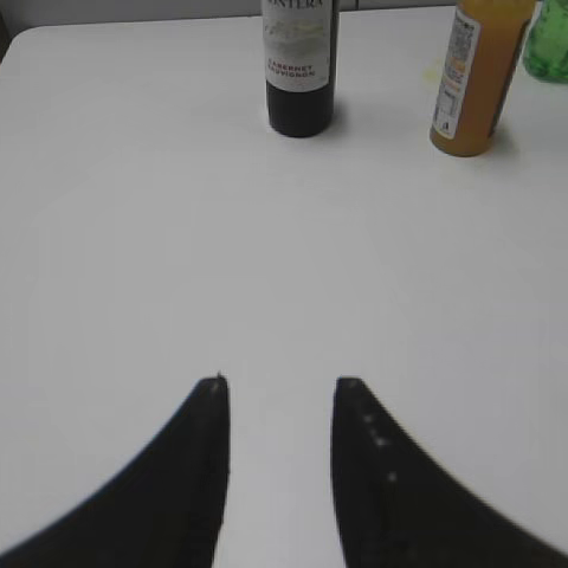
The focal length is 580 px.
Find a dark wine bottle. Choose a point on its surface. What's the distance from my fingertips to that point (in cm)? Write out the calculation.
Where the fingertips would meet: at (280, 423), depth ≈ 12.0 cm
Dark wine bottle: at (298, 26), depth ≈ 43.4 cm
Ahead = object depth − fingertip depth = 43.4 − 12.0 = 31.4 cm
Right of the fingertips ≈ 1.9 cm
Down from the fingertips ≈ -21.1 cm
Total distance = √(ahead² + right² + down²) = √(31.4² + 1.9² + (-21.1)²) = 37.9 cm
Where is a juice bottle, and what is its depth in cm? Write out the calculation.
Pixel: (488, 26)
Edge pixels: (445, 67), (510, 81)
Size in the image = √((510 − 445)² + (81 − 67)²) = 66 px
Actual size ≈ 4.9 cm
Distance from the camera = focal length × actual size ÷ size in the image = 580 × 4.9 ÷ 66 = 43.1 cm
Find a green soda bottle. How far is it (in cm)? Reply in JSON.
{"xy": [565, 38], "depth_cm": 51.4}
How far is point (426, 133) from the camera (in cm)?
51.7
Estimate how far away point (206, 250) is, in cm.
45.0
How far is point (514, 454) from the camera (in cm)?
33.2
